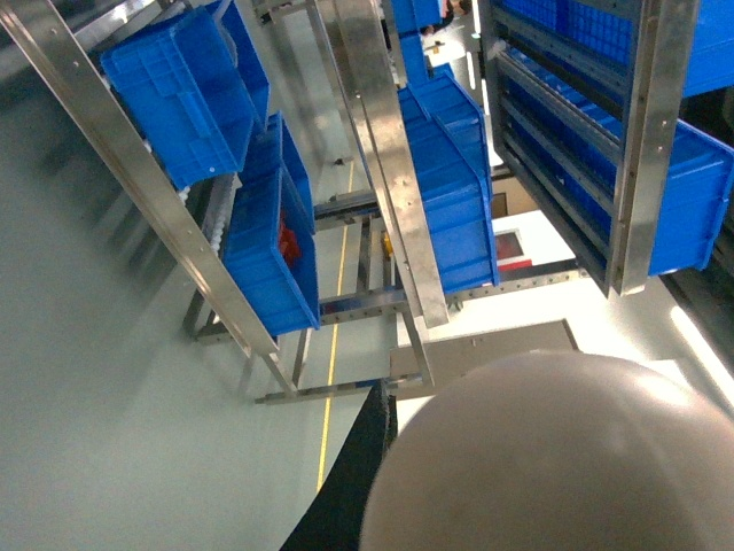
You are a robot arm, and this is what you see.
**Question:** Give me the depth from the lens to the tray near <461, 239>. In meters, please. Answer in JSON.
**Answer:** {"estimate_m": 1.17}

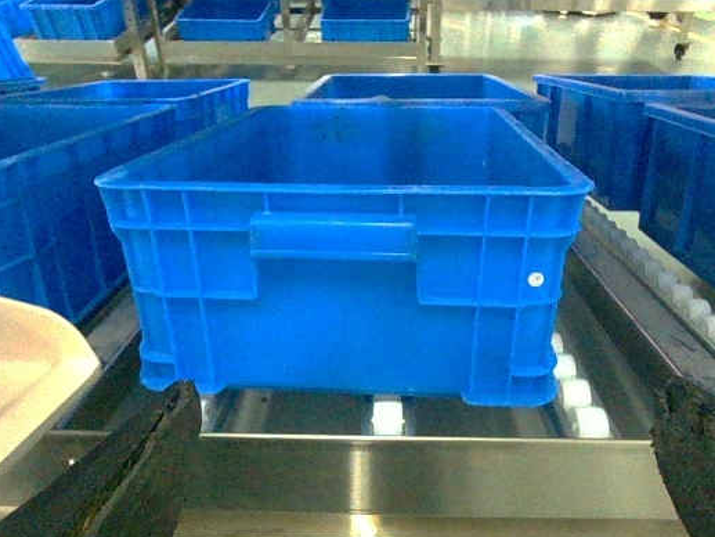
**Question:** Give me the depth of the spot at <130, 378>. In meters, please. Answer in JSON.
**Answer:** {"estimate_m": 0.44}

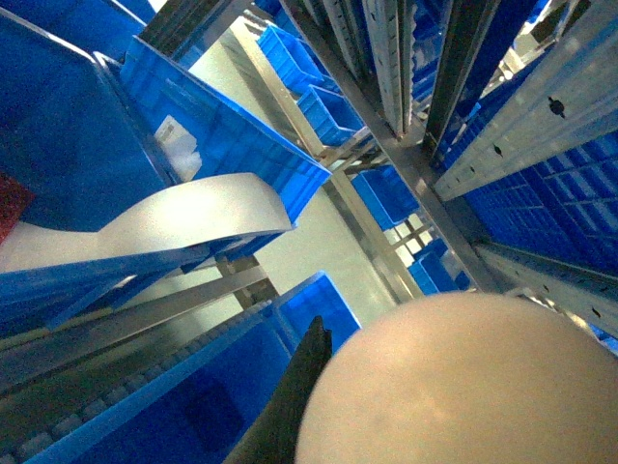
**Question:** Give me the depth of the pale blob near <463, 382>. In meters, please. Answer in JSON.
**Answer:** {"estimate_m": 0.07}

